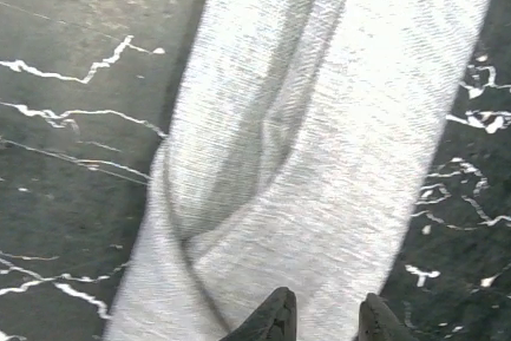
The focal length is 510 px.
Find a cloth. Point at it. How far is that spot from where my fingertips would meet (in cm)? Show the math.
Where the fingertips would meet: at (324, 299), depth ~ 14.9 cm
Cloth: at (336, 35), depth ~ 17.4 cm
Forward = object depth - fingertip depth = 17.4 - 14.9 = 2.5 cm
Right of the fingertips ~ 0.4 cm
Down from the fingertips ~ -8.7 cm
Straight-line distance = sqrt(forward**2 + right**2 + down**2) = sqrt(2.5**2 + 0.4**2 + (-8.7)**2) = 9.1 cm
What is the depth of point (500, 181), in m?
0.220
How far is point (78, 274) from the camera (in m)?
0.178
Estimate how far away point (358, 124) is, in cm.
18.5
